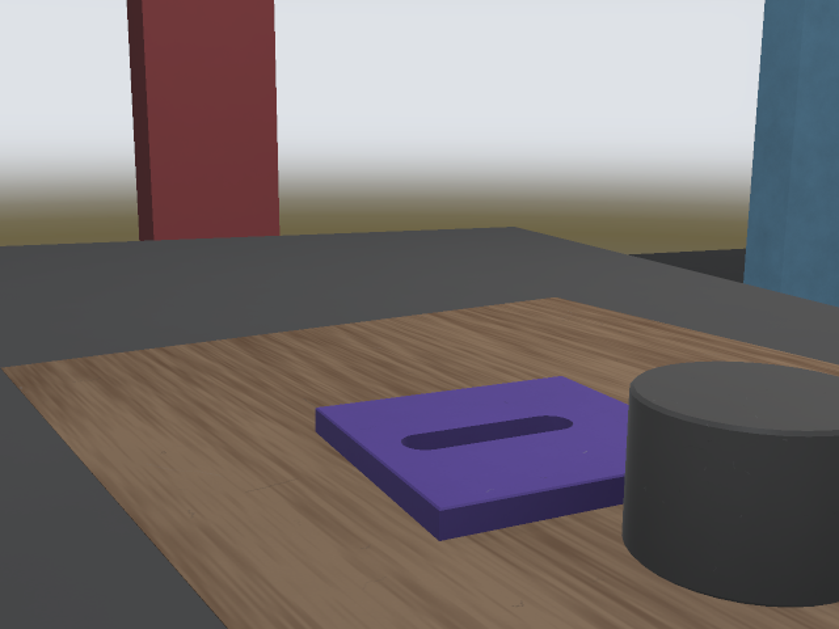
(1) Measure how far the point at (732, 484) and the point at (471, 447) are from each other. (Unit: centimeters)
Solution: 9 cm.
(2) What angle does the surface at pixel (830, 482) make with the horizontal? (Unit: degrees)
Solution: 90°.
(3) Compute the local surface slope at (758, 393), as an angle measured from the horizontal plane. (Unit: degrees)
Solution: 0°.
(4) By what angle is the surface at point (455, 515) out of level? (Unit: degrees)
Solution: 89°.
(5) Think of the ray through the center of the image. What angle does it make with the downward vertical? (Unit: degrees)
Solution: 78°.
